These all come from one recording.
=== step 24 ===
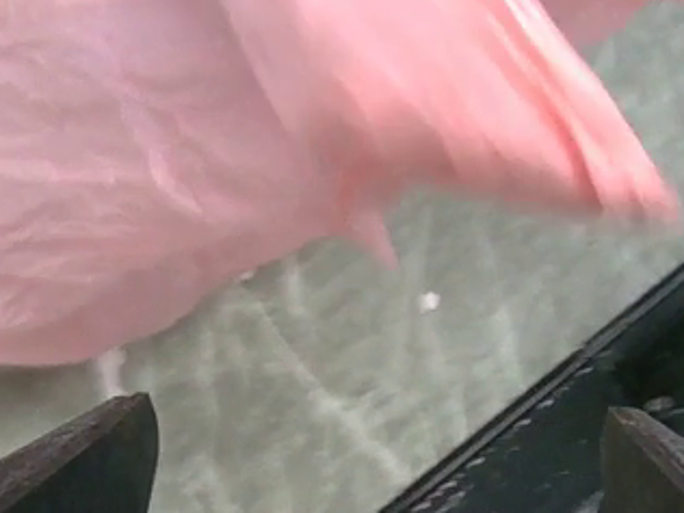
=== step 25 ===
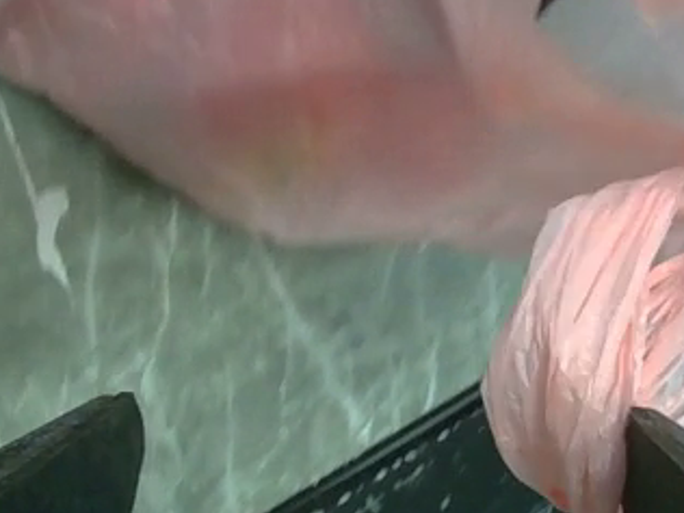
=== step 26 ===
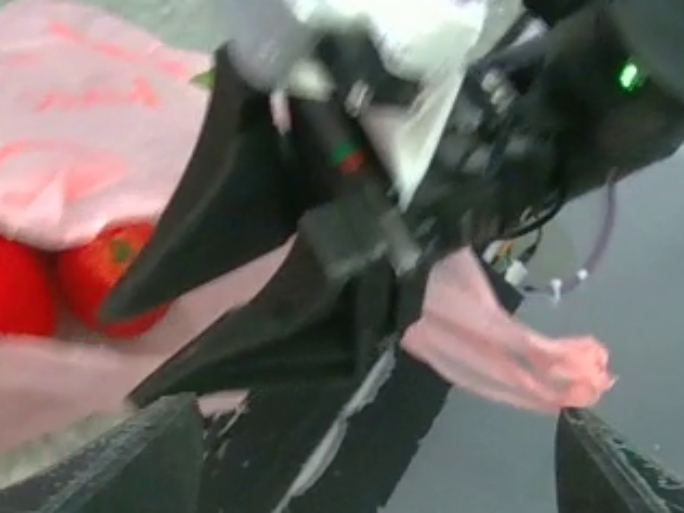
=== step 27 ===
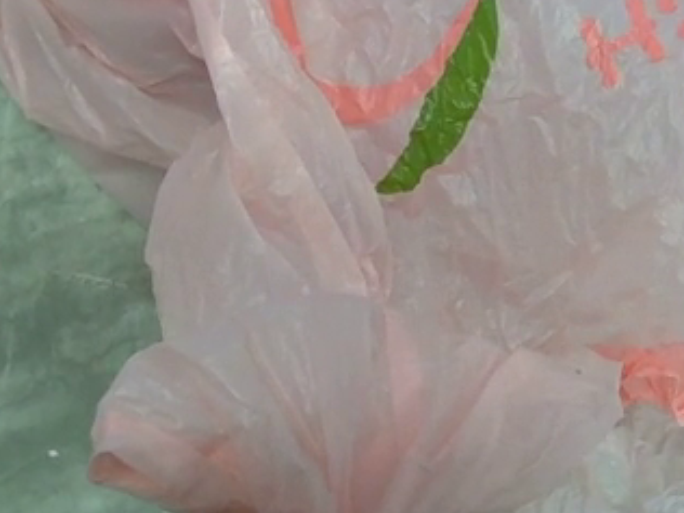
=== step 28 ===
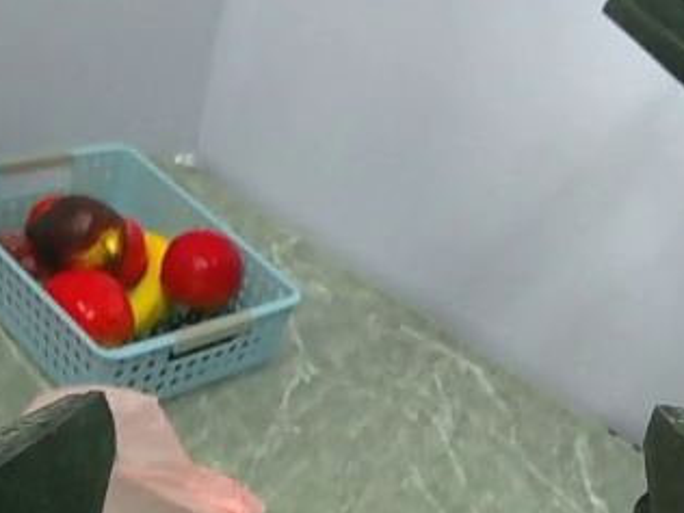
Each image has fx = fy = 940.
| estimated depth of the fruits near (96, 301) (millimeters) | 786 |
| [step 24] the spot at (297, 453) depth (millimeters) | 446 |
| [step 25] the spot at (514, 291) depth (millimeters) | 469 |
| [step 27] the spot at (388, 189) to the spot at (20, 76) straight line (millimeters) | 132 |
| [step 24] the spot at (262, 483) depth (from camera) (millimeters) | 434 |
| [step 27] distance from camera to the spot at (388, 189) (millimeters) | 181 |
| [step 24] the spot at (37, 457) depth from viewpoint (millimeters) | 115 |
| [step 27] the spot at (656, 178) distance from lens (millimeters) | 176 |
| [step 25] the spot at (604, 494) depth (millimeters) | 139 |
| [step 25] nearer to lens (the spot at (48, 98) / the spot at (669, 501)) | spot at (669, 501) |
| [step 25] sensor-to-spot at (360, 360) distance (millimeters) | 393 |
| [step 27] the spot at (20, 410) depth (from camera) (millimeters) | 269 |
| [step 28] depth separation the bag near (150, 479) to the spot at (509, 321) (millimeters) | 448 |
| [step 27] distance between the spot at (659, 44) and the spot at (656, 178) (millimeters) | 26 |
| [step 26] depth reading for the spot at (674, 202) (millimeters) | 835 |
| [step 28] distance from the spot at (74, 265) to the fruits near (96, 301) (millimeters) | 56 |
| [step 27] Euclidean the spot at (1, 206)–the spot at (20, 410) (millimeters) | 57 |
